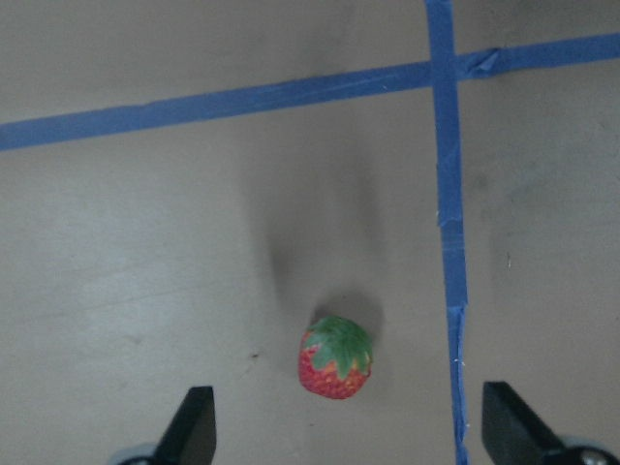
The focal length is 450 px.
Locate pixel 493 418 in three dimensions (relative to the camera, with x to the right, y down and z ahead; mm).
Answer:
(56, 57, 137)

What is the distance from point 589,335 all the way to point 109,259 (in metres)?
0.219

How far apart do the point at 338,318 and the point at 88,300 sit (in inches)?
4.17

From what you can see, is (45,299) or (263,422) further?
(263,422)

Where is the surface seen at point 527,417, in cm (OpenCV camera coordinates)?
(5.8, 4.9, 12.1)

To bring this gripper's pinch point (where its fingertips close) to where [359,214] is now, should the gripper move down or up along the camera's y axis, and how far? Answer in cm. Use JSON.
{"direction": "up", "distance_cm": 6.6}

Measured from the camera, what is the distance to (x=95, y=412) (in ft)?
0.661

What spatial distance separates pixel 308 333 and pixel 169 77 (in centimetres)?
11.5

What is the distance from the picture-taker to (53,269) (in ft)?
0.610

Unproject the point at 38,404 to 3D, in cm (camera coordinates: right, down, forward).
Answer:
(-12.1, 7.6, 19.9)

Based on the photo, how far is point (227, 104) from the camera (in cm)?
17.6

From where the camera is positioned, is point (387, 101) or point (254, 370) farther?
point (254, 370)

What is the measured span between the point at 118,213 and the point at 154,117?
41mm

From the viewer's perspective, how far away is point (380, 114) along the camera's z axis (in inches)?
7.14

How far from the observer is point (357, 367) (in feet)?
0.578

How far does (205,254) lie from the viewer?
18.9 centimetres

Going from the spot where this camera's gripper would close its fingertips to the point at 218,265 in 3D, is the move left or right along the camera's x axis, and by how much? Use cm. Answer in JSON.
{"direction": "left", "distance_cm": 5.2}

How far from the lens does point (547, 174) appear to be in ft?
0.630

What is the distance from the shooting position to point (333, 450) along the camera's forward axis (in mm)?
216

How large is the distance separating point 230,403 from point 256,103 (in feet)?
0.437

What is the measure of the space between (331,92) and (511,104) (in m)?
0.074

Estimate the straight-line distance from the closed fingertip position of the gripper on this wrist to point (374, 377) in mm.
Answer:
52

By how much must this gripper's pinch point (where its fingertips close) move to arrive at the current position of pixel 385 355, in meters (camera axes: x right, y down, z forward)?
(0.022, -0.002, 0.046)

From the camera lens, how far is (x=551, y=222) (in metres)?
0.197
